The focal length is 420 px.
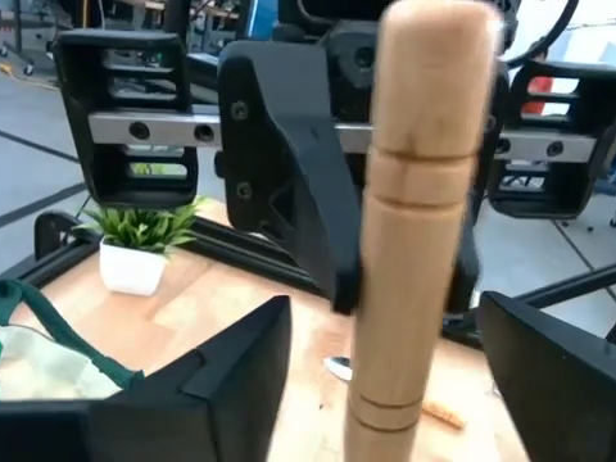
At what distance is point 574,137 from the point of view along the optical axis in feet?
0.476

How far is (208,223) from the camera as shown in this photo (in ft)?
2.171

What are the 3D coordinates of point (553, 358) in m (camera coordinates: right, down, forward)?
(0.044, 0.023, 0.070)

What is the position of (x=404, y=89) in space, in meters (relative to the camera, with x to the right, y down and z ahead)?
(0.014, -0.021, 0.060)

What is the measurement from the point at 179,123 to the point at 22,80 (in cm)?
439.9

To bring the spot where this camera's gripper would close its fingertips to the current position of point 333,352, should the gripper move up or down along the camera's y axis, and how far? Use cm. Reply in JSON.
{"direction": "down", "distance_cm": 12.9}

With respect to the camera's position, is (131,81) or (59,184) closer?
(131,81)

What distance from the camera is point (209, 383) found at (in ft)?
0.209

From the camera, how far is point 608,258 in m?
3.615

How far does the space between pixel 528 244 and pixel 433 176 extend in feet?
12.604

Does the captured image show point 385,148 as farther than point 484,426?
No

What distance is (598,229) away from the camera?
4.412 metres

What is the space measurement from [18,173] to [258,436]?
9.050 ft

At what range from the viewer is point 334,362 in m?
0.490

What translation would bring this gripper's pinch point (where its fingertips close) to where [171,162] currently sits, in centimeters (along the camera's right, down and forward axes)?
(-6.9, -4.5, 4.7)

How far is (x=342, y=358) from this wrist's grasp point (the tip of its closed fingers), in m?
0.415

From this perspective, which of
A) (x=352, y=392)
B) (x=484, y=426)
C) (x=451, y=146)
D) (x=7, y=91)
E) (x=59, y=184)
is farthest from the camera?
(x=7, y=91)

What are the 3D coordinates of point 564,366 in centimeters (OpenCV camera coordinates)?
(4.4, 2.3, 6.8)

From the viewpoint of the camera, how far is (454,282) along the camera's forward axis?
0.077m

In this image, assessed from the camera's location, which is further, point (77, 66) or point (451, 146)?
point (77, 66)

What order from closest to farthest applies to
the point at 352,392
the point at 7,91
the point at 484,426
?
the point at 352,392 < the point at 484,426 < the point at 7,91

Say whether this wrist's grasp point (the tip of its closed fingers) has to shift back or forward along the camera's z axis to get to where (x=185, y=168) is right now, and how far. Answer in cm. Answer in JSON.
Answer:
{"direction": "forward", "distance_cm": 5.0}

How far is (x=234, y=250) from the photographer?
0.620 meters

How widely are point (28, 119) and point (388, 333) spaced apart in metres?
3.587

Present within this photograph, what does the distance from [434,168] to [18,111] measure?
3.742m

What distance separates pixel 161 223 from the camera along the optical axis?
456mm

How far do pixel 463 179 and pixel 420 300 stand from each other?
0.023 m
